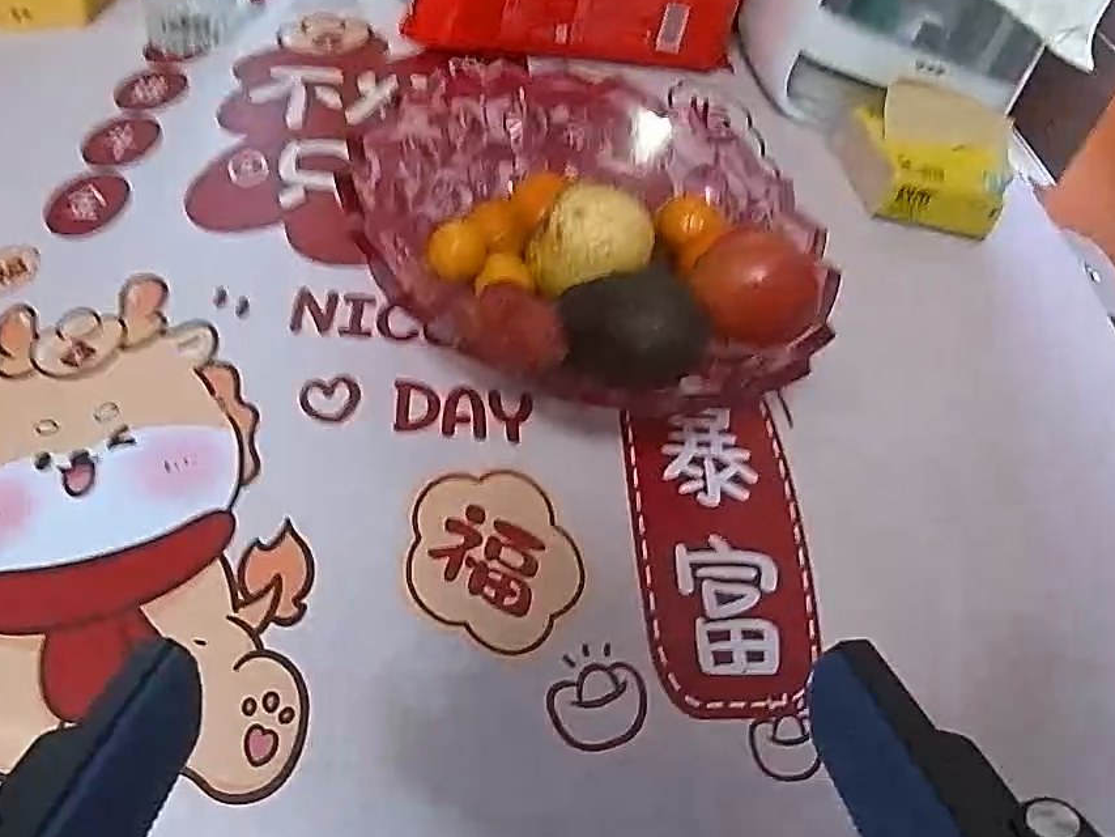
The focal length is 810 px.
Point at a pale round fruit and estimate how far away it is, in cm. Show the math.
Position in the image: (590, 237)
Opposite edges: (526, 252), (648, 212)
Span in the image = √((648 − 526)² + (252 − 212)²) = 128 px
Physical span ≈ 6.7 cm
Distance = focal length × physical span ÷ span in the image = 810 × 6.7 ÷ 128 = 42.4 cm
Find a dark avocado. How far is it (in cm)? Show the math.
Position in the image: (633, 324)
Opposite edges: (565, 354), (701, 311)
Span in the image = √((701 − 565)² + (354 − 311)²) = 143 px
Physical span ≈ 6.7 cm
Distance = focal length × physical span ÷ span in the image = 810 × 6.7 ÷ 143 = 38.0 cm
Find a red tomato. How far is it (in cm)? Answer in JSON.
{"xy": [757, 283], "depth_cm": 36.4}
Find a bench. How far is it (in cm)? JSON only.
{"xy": [1025, 538], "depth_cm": 42.9}
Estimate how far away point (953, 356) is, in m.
0.513
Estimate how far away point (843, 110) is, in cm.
63.0
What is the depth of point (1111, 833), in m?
0.319
